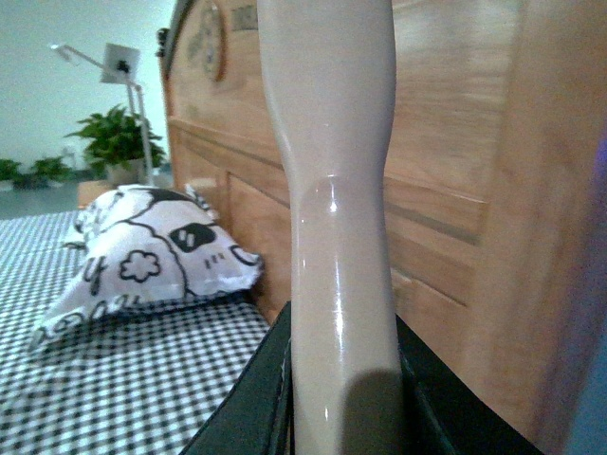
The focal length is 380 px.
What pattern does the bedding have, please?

A dark and white check.

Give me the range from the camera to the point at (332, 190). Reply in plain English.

Around 91 mm.

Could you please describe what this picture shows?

A long, smooth, pale object stands close to the camera in front of a bed with checked bedding, a patterned pillow and a wooden headboard, with green plants in the background.

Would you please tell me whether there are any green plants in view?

Yes, there are green plants in the background.

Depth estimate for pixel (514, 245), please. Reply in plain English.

The camera is 278 mm from pixel (514, 245).

